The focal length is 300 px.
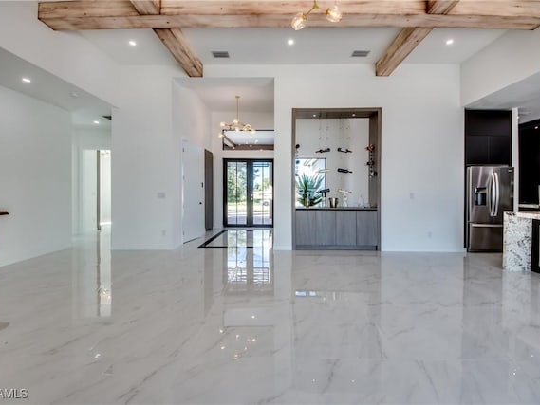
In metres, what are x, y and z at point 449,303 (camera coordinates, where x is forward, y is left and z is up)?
(3.23, -1.91, -1.07)

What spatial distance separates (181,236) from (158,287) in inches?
113

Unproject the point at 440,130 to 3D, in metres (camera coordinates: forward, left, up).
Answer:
(5.89, -3.32, 1.40)

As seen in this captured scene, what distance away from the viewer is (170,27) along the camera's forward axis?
13.4 feet

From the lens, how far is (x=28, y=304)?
312 cm

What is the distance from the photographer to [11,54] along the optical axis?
3.65 meters

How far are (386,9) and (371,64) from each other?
6.62 feet

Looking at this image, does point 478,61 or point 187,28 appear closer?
point 187,28

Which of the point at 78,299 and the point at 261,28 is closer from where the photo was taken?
the point at 78,299

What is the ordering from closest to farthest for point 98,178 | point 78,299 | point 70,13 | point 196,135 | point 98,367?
1. point 98,367
2. point 78,299
3. point 70,13
4. point 196,135
5. point 98,178

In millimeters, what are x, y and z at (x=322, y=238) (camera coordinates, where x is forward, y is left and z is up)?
(5953, -1028, -713)

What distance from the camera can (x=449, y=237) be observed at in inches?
233

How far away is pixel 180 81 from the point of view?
6.06m

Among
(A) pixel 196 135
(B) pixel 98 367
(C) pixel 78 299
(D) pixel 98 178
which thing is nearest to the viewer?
(B) pixel 98 367

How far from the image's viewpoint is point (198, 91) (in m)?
7.15

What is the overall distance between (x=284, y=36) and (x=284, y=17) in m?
0.80

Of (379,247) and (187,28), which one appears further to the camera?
(379,247)

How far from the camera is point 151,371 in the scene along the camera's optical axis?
197 cm

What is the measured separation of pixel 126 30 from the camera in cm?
456

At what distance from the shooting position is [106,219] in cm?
1108

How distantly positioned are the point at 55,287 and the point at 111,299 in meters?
0.99

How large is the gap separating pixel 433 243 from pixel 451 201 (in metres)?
0.88

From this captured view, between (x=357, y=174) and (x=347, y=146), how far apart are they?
2.51 feet
